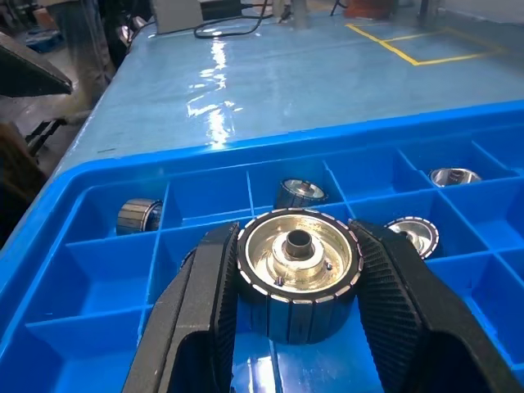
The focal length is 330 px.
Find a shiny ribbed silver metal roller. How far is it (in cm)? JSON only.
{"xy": [300, 262], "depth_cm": 8.2}
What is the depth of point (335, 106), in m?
0.416
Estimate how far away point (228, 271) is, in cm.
7.7
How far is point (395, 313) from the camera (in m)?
0.068
